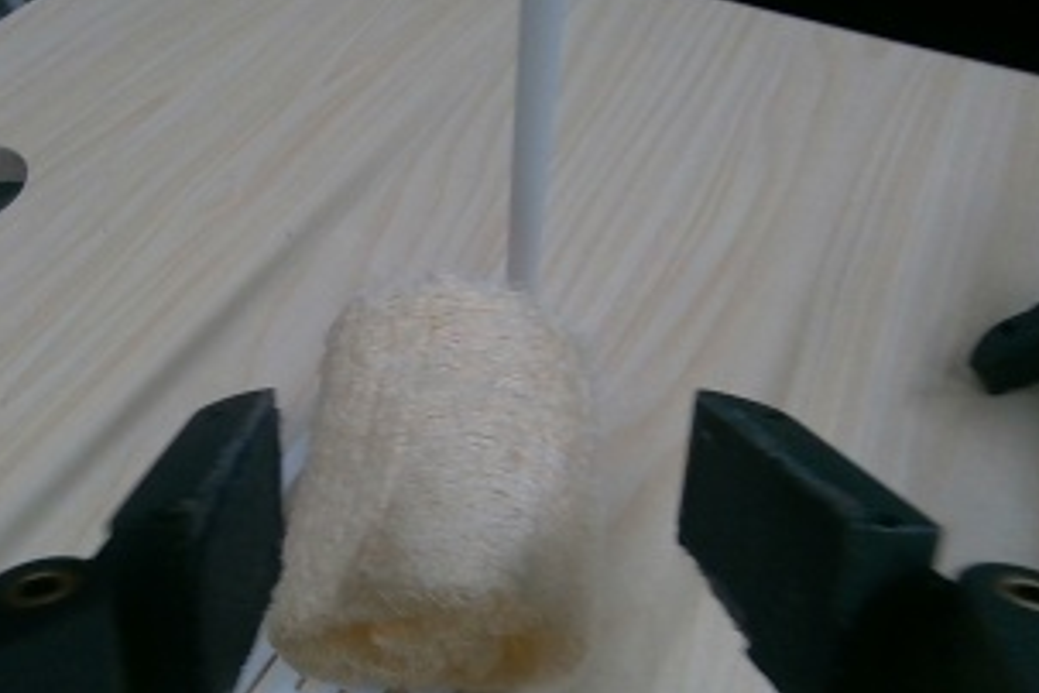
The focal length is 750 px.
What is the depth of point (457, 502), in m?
0.132
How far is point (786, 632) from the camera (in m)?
0.079
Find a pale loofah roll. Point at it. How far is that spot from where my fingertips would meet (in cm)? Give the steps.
Where the fingertips would meet: pixel (482, 447), depth ≈ 11.4 cm
Pale loofah roll: pixel (437, 560), depth ≈ 12.7 cm
Ahead = object depth - fingertip depth = 12.7 - 11.4 = 1.3 cm
Right of the fingertips ≈ -0.6 cm
Down from the fingertips ≈ 2.0 cm
Distance = sqrt(ahead^2 + right^2 + down^2) = sqrt(1.3^2 + (-0.6)^2 + 2.0^2) = 2.5 cm
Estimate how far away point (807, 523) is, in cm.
7.6
